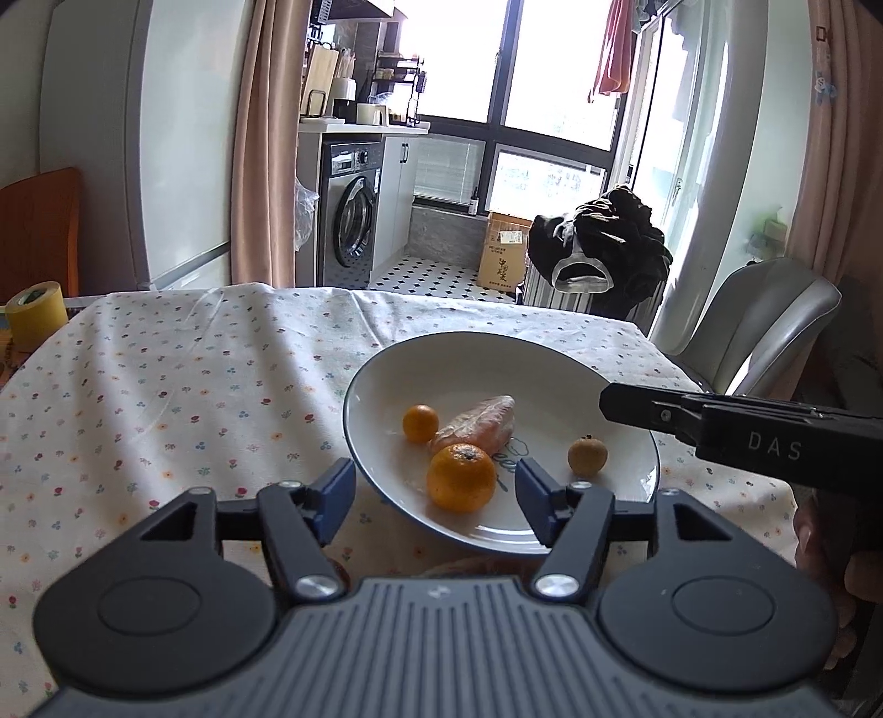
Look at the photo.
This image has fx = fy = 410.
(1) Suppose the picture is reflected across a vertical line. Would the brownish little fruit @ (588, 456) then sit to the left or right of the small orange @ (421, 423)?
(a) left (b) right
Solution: (a) left
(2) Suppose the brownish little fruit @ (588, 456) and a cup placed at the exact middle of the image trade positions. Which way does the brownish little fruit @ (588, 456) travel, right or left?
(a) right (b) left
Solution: (b) left
